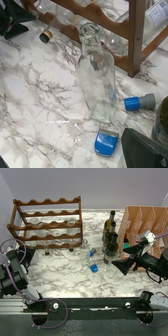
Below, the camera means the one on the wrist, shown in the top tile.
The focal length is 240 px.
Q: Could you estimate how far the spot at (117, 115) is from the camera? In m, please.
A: Roughly 0.551 metres.
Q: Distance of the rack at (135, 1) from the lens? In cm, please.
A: Roughly 42.2 centimetres.
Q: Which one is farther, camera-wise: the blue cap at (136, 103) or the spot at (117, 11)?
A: The spot at (117, 11).
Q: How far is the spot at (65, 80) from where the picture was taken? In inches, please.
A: Roughly 24.7 inches.
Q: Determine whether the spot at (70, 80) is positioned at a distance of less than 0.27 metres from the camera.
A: No.
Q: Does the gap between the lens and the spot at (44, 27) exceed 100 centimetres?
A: No.
